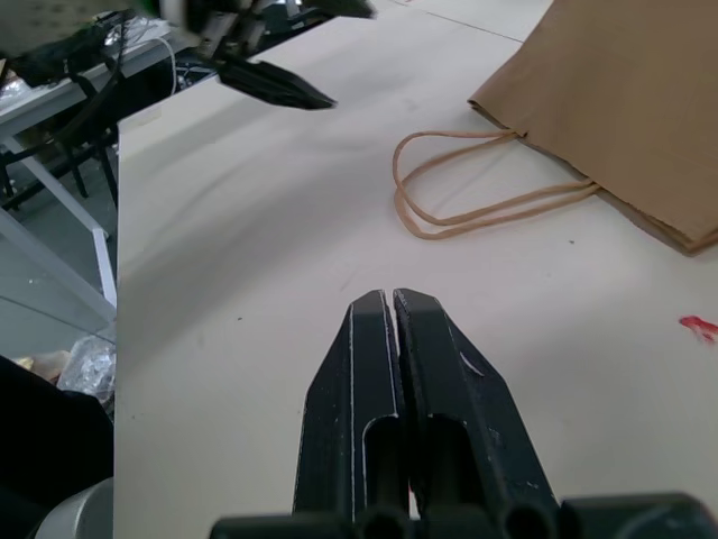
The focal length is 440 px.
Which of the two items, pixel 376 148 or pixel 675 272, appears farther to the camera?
pixel 376 148

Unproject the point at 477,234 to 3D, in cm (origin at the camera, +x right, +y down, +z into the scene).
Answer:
(6.6, -2.0, 23.8)

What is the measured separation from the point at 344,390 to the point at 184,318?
0.730 feet

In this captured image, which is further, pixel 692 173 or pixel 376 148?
pixel 376 148

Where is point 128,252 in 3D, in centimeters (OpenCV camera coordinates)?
(-17.4, -1.5, 34.0)

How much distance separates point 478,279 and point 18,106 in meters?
1.21

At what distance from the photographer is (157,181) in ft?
1.35

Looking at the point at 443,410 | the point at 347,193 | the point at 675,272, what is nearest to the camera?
the point at 443,410

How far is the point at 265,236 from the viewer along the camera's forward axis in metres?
0.30

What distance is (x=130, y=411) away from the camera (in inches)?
8.98

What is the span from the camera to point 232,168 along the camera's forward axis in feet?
1.24

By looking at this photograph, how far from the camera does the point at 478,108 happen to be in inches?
12.70

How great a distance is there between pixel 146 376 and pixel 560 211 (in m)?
0.24

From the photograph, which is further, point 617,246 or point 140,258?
point 140,258

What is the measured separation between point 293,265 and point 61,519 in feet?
0.85

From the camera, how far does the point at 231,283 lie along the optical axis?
273 mm

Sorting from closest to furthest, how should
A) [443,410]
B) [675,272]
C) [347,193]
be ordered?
[443,410]
[675,272]
[347,193]

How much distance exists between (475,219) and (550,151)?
6.6cm

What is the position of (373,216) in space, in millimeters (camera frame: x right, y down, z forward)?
(12, -34, 274)

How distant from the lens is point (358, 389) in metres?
0.07

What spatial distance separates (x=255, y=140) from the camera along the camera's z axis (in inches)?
15.78

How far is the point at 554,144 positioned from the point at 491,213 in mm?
63

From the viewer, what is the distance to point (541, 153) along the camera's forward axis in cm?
26.9
